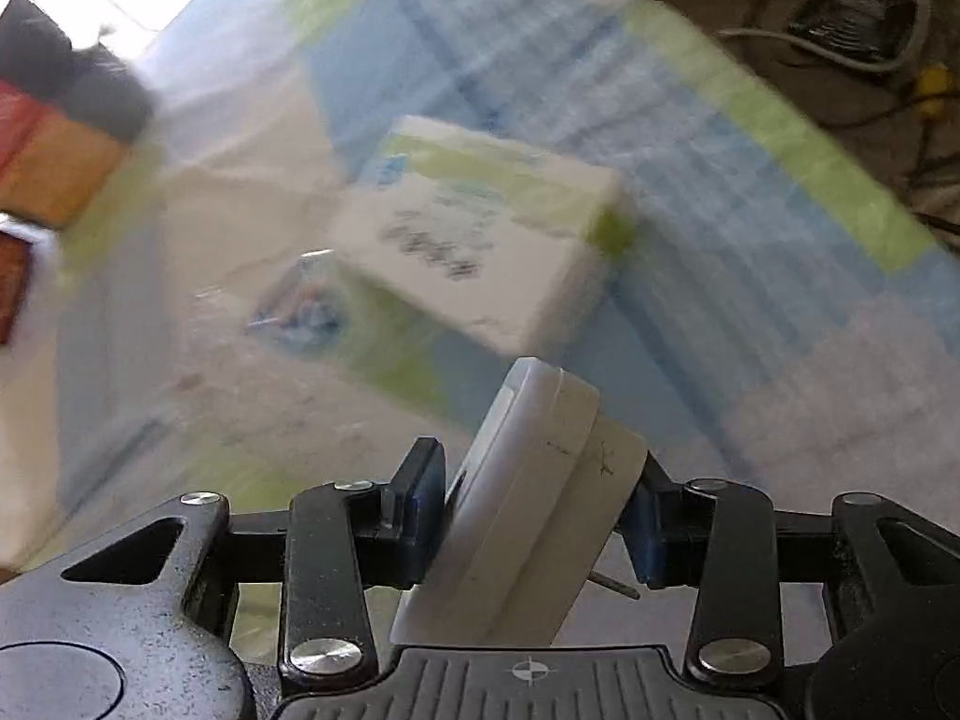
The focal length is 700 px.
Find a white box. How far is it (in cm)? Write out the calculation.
Location: (497, 238)
Edge pixels: (434, 316), (527, 144)
Size in pixels = √((527 − 434)² + (316 − 144)²) = 196 px
Actual size ≈ 7.4 cm
Distance = focal length × actual size / size in pixels = 700 × 7.4 / 196 = 26.4 cm
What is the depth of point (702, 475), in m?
0.208
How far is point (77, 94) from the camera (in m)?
0.441
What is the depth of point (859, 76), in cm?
57.5
